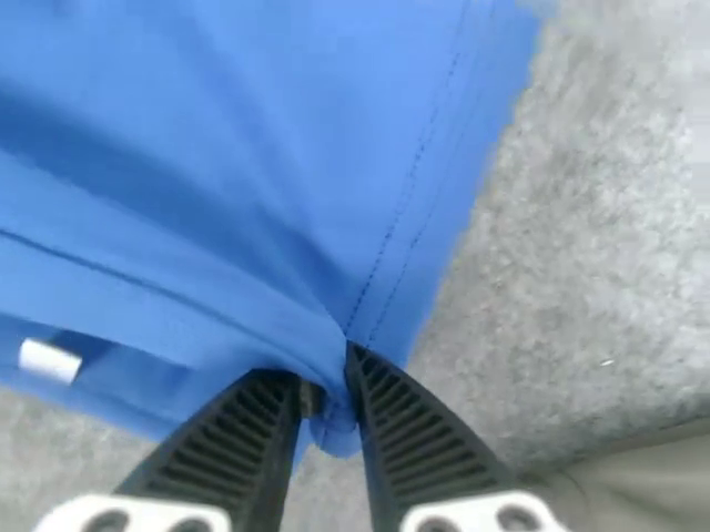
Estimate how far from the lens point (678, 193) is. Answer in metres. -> 0.166
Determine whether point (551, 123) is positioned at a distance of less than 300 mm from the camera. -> Yes
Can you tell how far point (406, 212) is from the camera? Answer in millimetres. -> 146
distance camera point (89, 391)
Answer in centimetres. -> 13.9
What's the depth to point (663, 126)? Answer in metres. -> 0.160
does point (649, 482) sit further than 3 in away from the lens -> Yes
